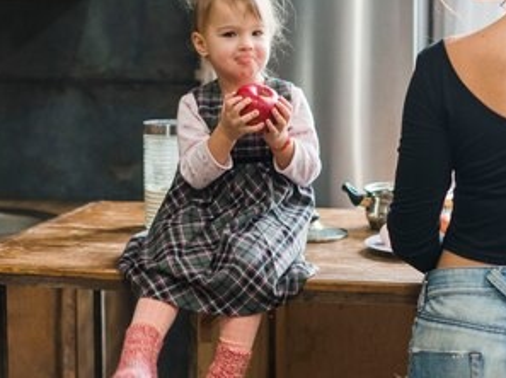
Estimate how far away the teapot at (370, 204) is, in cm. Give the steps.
Endpoints: (341, 189), (393, 189)
Real span ~ 10.4 cm
Span in pixels = 393 - 341 = 52 px
Focal length ~ 1440 px
Depth = focal length * real span / span in pixels = 1440 * 10.4 / 52 = 288.0 cm
